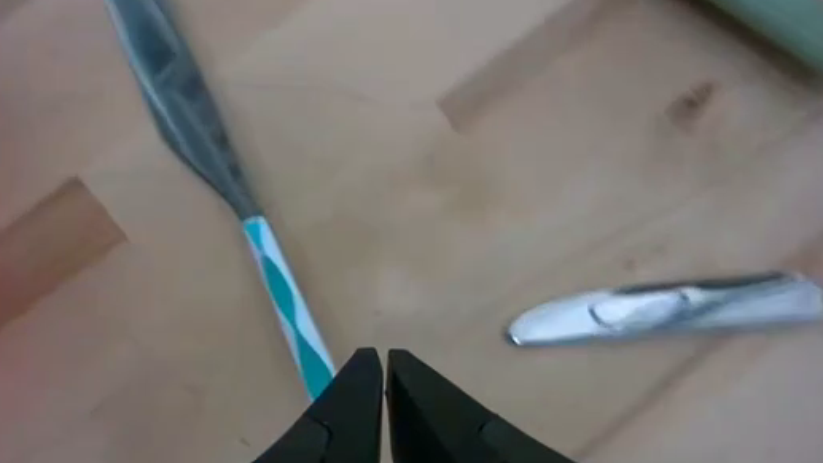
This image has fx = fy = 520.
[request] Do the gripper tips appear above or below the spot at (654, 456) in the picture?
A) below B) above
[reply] B
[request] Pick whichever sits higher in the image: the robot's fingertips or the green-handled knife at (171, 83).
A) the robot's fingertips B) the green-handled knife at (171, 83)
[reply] B
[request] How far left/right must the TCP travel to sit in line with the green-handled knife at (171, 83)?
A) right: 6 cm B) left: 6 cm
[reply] B
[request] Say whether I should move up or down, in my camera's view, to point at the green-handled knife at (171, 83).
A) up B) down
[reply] A
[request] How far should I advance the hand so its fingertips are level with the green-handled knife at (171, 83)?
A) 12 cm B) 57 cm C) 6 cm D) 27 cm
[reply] C
